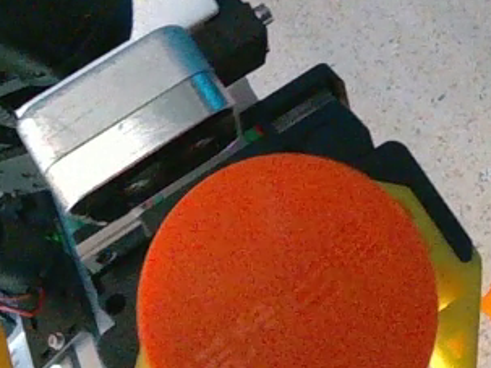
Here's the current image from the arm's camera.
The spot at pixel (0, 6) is 0.298 m above the floor.
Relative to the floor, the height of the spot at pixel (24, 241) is 0.047 m.
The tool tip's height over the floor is 0.307 m.
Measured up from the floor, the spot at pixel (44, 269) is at 0.020 m.
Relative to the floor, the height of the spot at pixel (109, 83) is 0.311 m.
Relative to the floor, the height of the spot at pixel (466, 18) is 0.000 m.
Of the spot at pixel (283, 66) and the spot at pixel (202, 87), the spot at pixel (283, 66) is lower.
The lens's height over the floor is 0.391 m.
